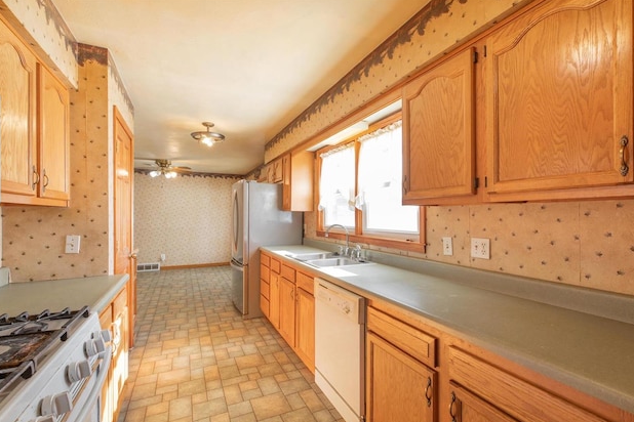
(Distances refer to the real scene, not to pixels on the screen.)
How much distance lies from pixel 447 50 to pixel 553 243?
1015mm

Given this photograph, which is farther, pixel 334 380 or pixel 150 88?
pixel 150 88

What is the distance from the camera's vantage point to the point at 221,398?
2.02 m

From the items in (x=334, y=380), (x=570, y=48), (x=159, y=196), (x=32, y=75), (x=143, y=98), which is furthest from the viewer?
(x=159, y=196)

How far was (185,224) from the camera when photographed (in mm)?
6936

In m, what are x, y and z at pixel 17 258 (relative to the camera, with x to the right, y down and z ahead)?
(-1.81, 0.29, 1.79)

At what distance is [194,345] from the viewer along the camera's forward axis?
112 inches

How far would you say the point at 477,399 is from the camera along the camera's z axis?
0.96 m

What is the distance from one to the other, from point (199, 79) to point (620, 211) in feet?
8.78

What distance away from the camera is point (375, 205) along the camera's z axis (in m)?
2.64

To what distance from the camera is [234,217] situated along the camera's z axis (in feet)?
12.9

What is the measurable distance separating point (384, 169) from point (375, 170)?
0.10 meters

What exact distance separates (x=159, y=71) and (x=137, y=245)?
546 centimetres

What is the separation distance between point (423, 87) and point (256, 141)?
3.21m

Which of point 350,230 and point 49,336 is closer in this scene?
point 49,336

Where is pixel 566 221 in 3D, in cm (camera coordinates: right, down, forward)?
(106, 5, 123)

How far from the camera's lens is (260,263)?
3.68 metres

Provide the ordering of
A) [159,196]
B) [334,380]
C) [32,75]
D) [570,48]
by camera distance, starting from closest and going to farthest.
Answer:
1. [570,48]
2. [32,75]
3. [334,380]
4. [159,196]

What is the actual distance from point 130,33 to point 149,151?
3.60 meters

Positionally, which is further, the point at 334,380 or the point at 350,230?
the point at 350,230

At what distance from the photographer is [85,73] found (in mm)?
1937

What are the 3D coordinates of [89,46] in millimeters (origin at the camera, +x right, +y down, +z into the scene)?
(-1483, -1076, 1943)

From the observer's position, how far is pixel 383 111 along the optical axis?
2188mm
